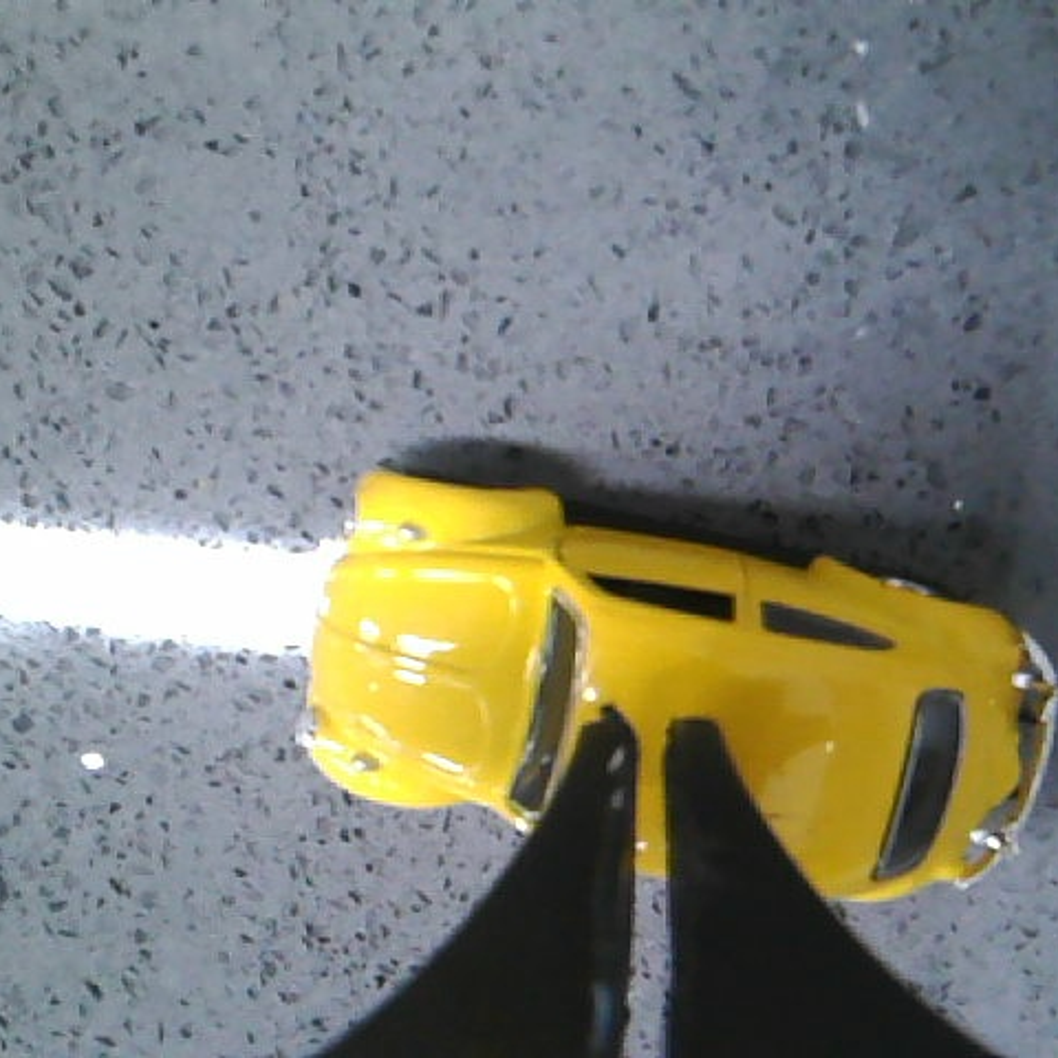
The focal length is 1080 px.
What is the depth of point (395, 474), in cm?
15.3
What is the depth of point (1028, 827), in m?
0.174
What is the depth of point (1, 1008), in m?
0.178
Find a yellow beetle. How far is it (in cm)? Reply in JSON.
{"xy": [882, 710], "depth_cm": 13.8}
